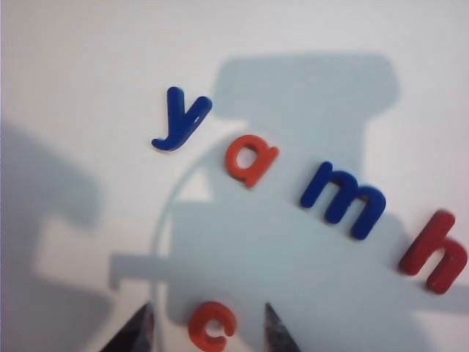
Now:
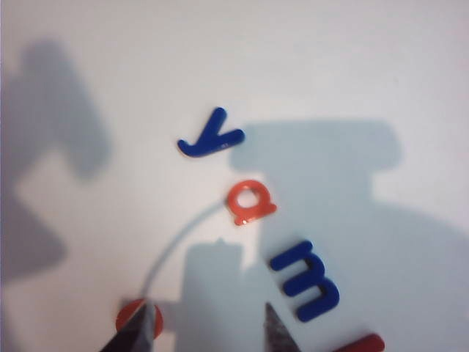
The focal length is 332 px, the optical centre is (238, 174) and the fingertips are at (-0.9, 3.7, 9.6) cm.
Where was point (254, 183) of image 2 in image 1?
[246, 138]
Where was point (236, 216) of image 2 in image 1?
[244, 180]
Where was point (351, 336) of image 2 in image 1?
[415, 227]
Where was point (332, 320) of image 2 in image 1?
[390, 220]
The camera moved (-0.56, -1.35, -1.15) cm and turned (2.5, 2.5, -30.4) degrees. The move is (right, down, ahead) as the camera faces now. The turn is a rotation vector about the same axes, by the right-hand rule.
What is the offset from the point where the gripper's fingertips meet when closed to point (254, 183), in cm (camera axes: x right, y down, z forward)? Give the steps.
Same point in image 1: (246, 138)
Lens distortion: small
Corrected for the turn = (246, 138) rotated by (-2.5, -2.5, 30.4) degrees = (245, 157)
Disparity in y = 157 − 183 = -26 px
Pixels from centre = 157 − 174 = -17 px
Depth = (focal length × move down − pixels from centre × move ahead) / disparity = (332 × (-1.35) − (-17) × (-1.15)) / (-26) = (-448.2 − 19.55) / (-26) = -467.75 / (-26) = 18.0 cm
Right of the camera = (x − centre x) × depth / focal length = (254 − 238) × 18.0 / 332 = 0.9 cm
Down from the camera = (y − centre y) × depth / focal length = (183 − 174) × 18.0 / 332 = 0.5 cm
Offset = (right, down, depth) − fingertips = (0.9, 0.5, 18.0) − (-0.9, 3.7, 9.6) = (1.8, -3.2, 8.4) cm
Between the fingers? no
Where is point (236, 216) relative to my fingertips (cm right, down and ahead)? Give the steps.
Same point in image 1: (244, 180)
Lens distortion: small
Corrected for the turn = (244, 180) rotated by (-2.5, -2.5, 30.4) degrees = (223, 192)
Disparity in y = 192 − 216 = -24 px
Pixels from centre = 192 − 174 = 18 px
Depth = (focal length × move down − pixels from centre × move ahead) / disparity = (332 × (-1.35) − 18 × (-1.15)) / (-24) = (-448.2 − (-20.7)) / (-24) = -427.5 / (-24) = 17.8 cm
Right of the camera = (x − centre x) × depth / focal length = (236 − 238) × 17.8 / 332 = -0.1 cm
Down from the camera = (y − centre y) × depth / focal length = (216 − 174) × 17.8 / 332 = 2.3 cm
Offset = (right, down, depth) − fingertips = (-0.1, 2.3, 17.8) − (-0.9, 3.7, 9.6) = (0.8, -1.4, 8.2) cm
Between the fingers? no
